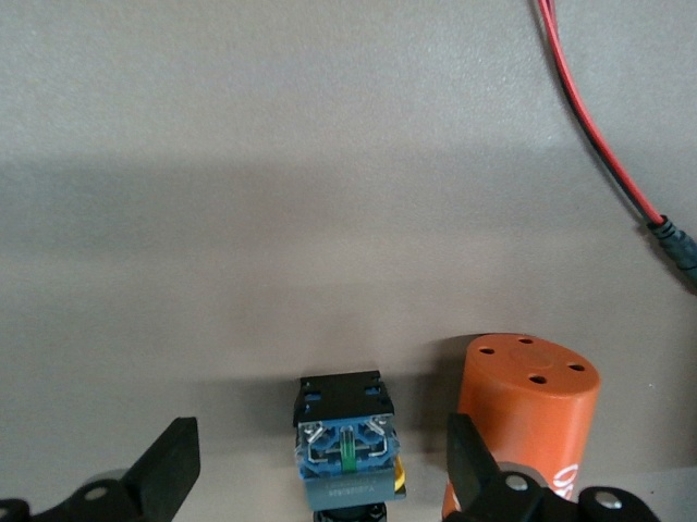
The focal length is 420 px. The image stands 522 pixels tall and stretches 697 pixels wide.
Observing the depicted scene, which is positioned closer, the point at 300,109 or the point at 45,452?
the point at 300,109

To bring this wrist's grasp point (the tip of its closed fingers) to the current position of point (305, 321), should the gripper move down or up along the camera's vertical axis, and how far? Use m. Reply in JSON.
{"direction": "up", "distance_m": 0.041}

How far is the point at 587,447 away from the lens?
0.194m

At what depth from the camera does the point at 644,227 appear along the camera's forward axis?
0.163 metres

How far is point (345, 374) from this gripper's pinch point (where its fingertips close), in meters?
0.021

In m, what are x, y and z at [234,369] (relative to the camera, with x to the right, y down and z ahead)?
(-0.045, 0.040, 0.162)

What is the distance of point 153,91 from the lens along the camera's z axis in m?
0.130

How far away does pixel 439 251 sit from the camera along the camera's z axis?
0.157m

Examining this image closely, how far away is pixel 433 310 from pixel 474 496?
0.219ft

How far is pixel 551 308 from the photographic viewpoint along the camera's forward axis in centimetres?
17.0

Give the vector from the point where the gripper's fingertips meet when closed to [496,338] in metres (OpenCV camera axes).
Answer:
(0.067, -0.034, 0.001)

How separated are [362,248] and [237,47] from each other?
7.6cm

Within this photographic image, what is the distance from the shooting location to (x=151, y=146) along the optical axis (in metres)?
0.135

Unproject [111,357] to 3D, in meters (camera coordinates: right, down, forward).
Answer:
(-0.089, 0.034, 0.155)

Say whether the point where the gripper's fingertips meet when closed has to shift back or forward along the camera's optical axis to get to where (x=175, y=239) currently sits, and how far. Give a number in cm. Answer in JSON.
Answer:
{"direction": "back", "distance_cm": 2.0}

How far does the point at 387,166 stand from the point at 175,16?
7.9 cm

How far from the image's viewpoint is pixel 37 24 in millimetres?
122

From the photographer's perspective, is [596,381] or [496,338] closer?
[596,381]

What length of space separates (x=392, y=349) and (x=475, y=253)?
1.94 inches

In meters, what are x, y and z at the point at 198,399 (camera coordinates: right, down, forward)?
(-0.060, 0.052, 0.164)

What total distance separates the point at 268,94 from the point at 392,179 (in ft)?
0.162

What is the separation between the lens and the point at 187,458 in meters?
0.140

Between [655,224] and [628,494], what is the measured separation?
106mm

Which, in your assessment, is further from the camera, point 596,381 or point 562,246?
point 562,246

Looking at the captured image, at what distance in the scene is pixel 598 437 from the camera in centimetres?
19.3
